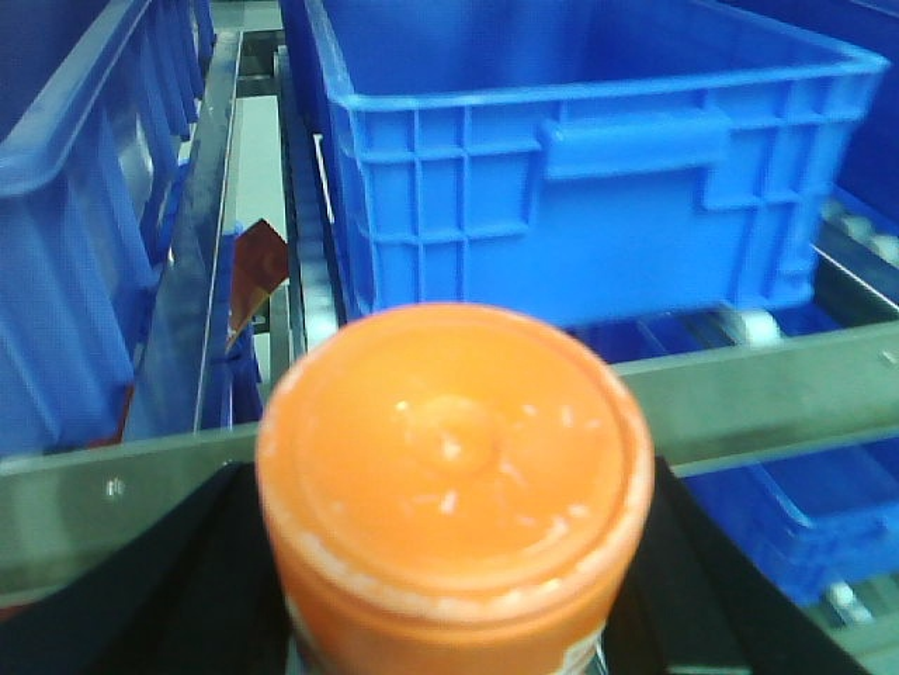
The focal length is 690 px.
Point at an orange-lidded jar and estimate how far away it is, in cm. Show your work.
Position in the image: (457, 466)
Endpoints: (259, 489), (653, 489)
Size in pixels = 653 − 259 = 394 px
Real size ≈ 4.7 cm
Depth = focal length × real size ÷ size in pixels = 690 × 4.7 ÷ 394 = 8.2 cm
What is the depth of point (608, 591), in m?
0.079
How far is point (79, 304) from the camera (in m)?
0.345
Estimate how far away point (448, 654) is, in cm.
7.3
